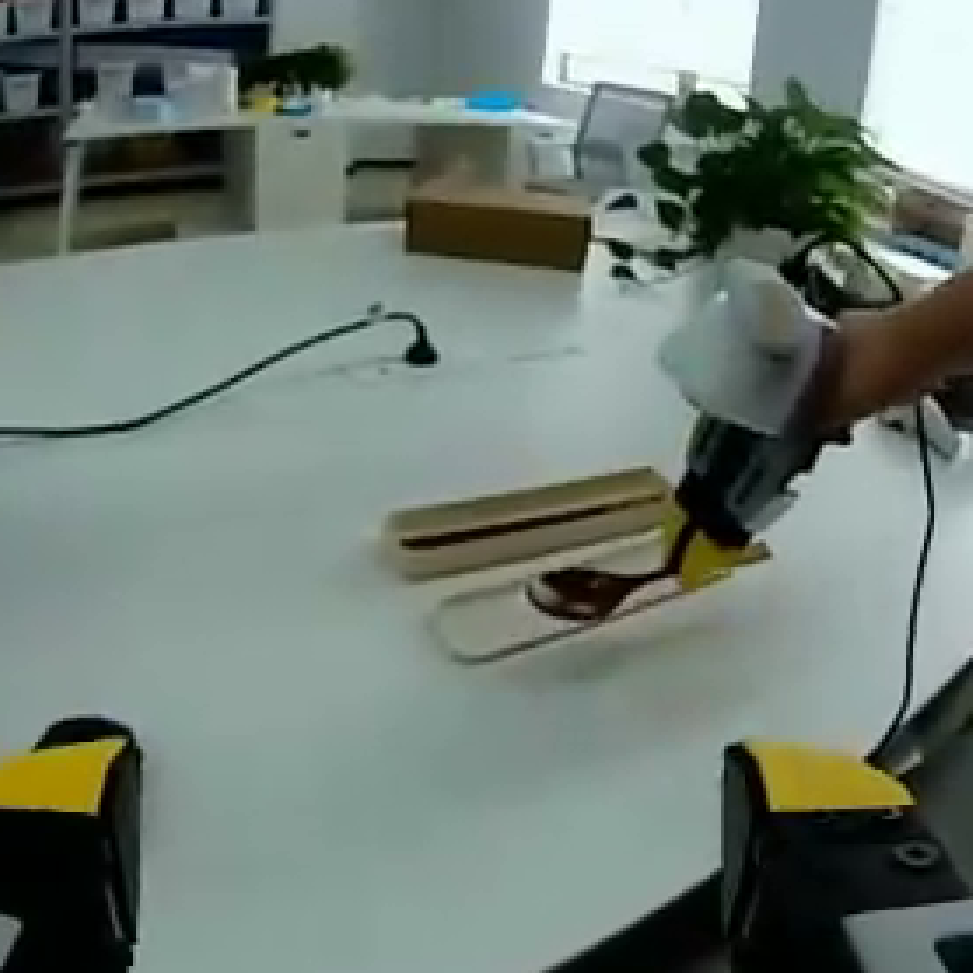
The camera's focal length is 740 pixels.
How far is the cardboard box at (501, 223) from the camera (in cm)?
121.6
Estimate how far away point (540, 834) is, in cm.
33.6
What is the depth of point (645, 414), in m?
0.757
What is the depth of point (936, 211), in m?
1.823
